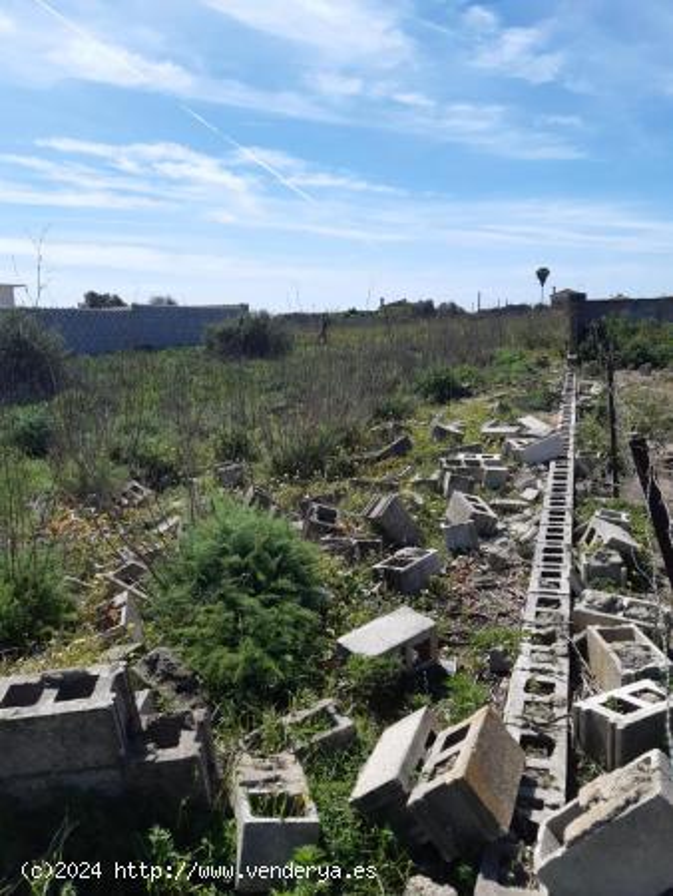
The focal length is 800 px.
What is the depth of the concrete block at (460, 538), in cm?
695.7
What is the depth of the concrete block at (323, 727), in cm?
402.0
